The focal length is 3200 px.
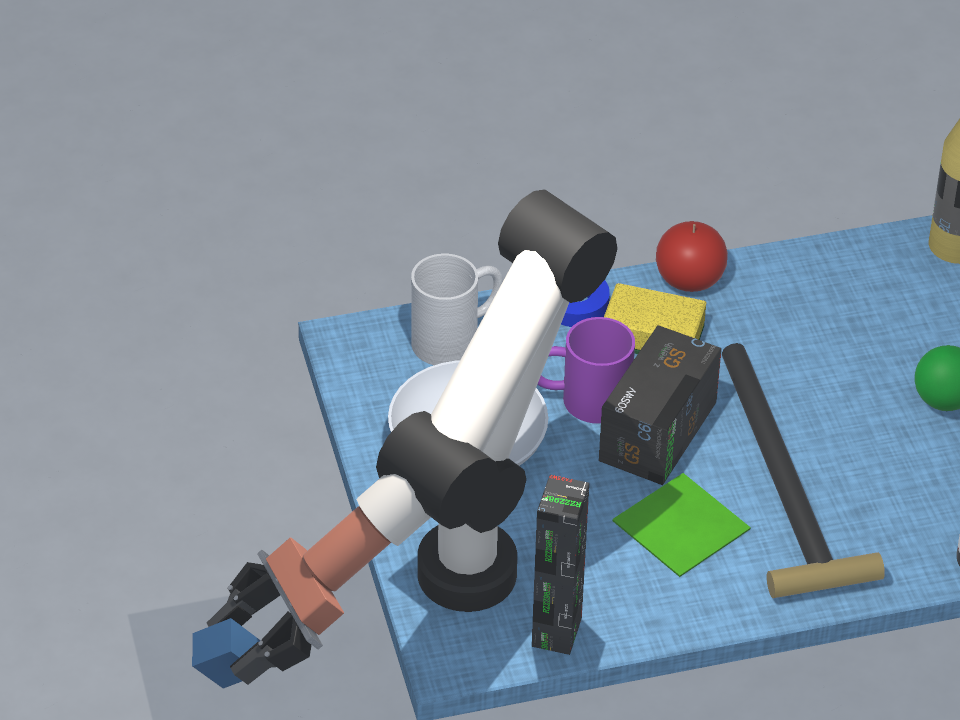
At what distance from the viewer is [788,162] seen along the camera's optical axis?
4.90 metres

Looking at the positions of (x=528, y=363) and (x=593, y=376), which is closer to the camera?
(x=528, y=363)

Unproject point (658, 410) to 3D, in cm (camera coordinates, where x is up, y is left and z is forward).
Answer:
(-4.9, -17.5, 313.0)

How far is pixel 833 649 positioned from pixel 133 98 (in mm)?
1492

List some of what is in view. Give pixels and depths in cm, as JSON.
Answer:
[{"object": "mug", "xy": [592, 365], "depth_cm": 316.9}, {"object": "hammer", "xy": [793, 497], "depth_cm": 312.5}]

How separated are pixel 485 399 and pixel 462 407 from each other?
22 mm

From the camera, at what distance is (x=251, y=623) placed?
423.0 cm

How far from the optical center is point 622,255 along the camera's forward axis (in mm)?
4744

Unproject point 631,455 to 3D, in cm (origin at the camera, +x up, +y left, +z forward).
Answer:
(-9.4, -15.0, 315.9)

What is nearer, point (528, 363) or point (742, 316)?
point (528, 363)

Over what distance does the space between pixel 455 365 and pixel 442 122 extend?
5.781 ft

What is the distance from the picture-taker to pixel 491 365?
2807 millimetres

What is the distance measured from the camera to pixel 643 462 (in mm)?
3158

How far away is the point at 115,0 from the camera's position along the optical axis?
515.2 cm

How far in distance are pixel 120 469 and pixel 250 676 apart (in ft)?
5.42

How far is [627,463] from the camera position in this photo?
124.81 inches

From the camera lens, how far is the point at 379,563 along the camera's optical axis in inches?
121.64

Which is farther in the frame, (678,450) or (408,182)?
(408,182)
